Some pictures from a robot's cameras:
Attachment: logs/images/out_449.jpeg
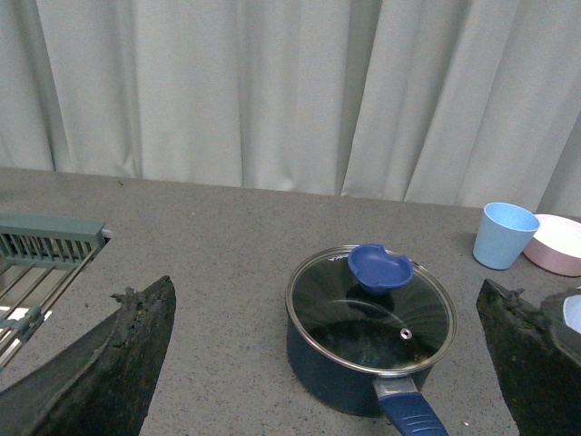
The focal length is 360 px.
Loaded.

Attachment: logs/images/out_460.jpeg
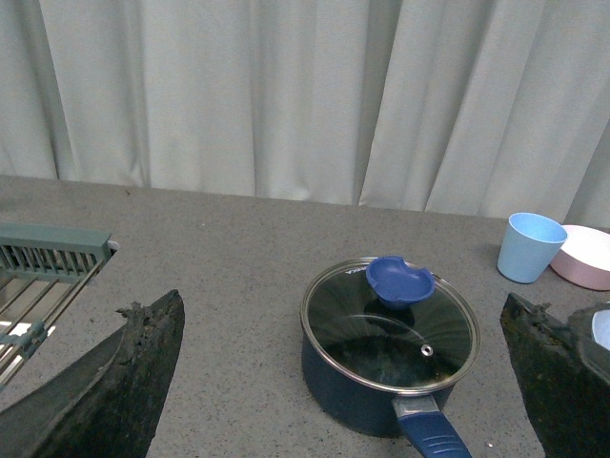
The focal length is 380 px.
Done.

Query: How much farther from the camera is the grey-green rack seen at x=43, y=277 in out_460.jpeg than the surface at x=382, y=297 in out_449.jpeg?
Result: 22.3 centimetres
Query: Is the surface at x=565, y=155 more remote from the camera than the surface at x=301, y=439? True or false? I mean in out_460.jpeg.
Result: true
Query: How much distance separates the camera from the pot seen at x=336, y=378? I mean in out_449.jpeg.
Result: approximately 32.1 centimetres
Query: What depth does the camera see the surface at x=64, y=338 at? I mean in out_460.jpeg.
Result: approximately 43.2 centimetres
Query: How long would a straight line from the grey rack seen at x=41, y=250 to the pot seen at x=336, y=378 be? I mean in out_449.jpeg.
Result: approximately 55.1 centimetres
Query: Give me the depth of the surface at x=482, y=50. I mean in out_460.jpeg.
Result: approximately 54.3 centimetres
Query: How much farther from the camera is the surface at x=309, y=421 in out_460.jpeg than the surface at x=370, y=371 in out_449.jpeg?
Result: 5.9 centimetres
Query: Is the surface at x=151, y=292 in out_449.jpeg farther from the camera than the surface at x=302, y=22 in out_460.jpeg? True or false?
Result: false
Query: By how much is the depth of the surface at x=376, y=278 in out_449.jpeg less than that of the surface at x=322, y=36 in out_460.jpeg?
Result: 21.9 centimetres
